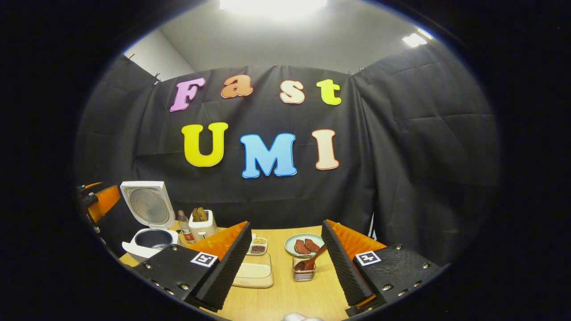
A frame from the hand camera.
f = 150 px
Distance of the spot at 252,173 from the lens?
33.1 inches
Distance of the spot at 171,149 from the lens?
28.6 inches
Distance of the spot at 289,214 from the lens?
33.8 inches
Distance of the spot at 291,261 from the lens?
18.0 inches
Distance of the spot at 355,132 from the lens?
37.0 inches
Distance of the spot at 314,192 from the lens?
35.0 inches
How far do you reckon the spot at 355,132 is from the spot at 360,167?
11.6 inches
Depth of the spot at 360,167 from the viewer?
35.6 inches
